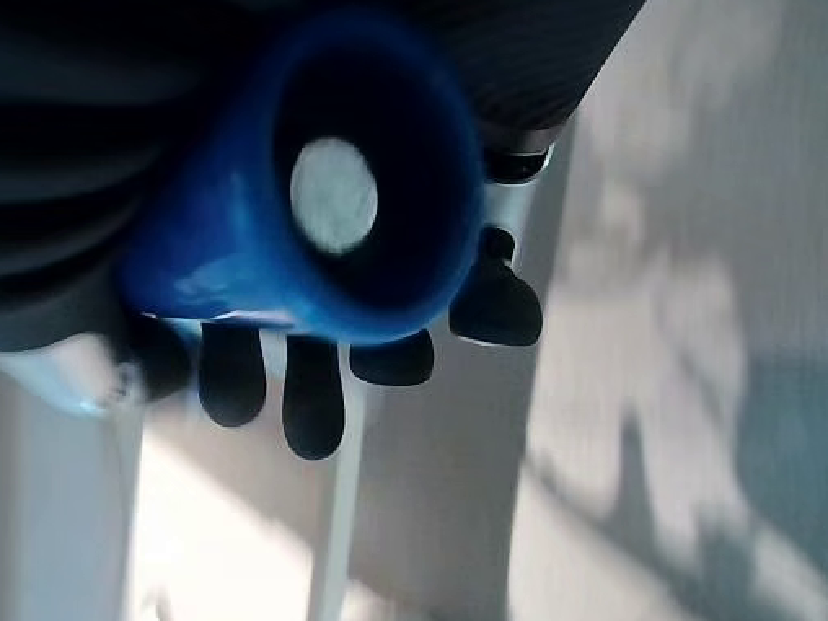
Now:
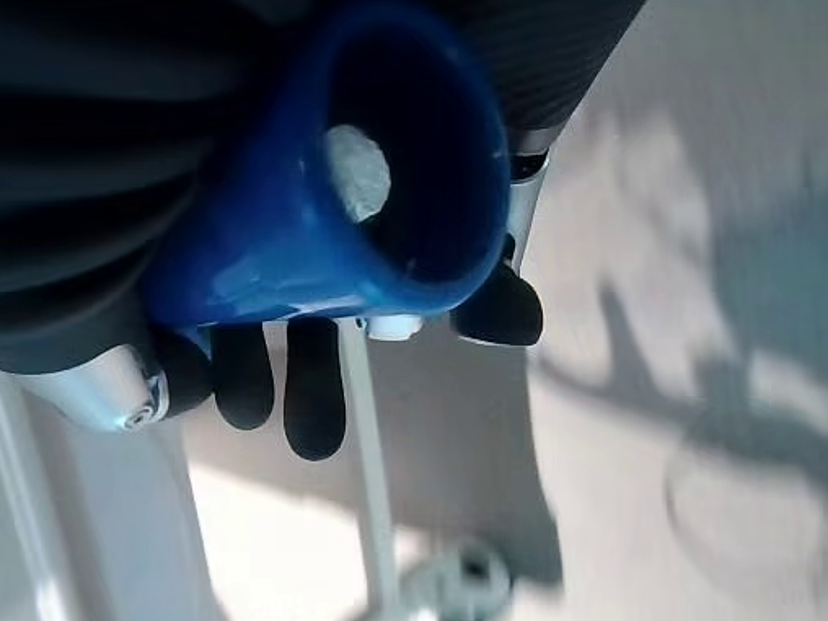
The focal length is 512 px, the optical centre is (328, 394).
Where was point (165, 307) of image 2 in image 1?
on the gripper
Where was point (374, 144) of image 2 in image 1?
moved
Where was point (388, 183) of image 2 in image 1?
moved
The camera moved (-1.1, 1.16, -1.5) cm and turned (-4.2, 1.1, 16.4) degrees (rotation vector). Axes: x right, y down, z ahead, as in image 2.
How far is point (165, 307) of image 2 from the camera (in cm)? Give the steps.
Match in image 1: it moves with the camera, so can't triangulate
Depth by eye ~ 8.6 cm
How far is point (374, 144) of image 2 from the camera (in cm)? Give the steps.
Match in image 1: it moved, so can't triangulate
Depth by eye ~ 7.0 cm
